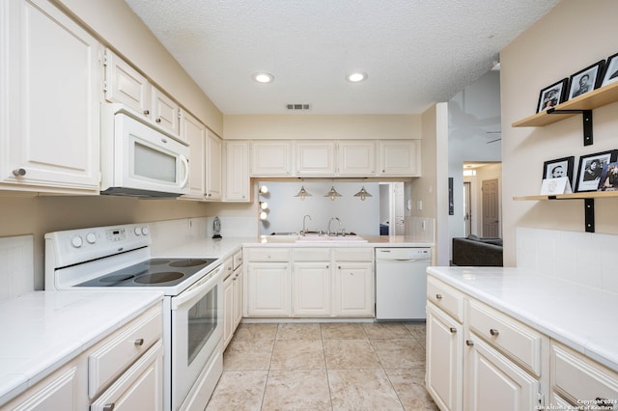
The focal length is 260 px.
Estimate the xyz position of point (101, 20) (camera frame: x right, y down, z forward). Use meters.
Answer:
(-0.97, -0.87, 1.24)

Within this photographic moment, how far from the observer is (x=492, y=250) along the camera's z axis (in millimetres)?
3529

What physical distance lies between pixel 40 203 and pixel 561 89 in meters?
2.68

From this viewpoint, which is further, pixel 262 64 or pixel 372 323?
pixel 372 323

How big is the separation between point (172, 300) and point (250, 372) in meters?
1.16

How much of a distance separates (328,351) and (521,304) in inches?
67.8

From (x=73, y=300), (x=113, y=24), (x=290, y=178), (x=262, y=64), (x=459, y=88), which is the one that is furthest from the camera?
(x=290, y=178)

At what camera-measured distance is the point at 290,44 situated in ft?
5.97

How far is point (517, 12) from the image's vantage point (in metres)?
1.50

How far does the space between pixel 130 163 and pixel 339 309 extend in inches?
94.3

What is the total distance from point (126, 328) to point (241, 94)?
7.38ft

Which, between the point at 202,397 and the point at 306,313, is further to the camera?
the point at 306,313

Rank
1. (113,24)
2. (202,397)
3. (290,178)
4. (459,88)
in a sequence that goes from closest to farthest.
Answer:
(113,24)
(202,397)
(459,88)
(290,178)

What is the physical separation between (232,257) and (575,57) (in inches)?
105

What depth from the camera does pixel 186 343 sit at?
1.42m

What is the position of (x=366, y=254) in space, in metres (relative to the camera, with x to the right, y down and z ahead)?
(0.63, 0.53, 2.88)

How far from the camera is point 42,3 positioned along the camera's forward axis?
0.97 m

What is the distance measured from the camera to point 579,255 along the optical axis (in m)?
1.31

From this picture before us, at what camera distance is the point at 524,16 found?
154 cm

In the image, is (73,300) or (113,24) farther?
(113,24)

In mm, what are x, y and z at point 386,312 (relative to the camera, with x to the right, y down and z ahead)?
(844, 1159, 2873)

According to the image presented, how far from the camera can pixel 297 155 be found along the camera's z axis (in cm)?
317

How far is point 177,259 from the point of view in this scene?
199 centimetres
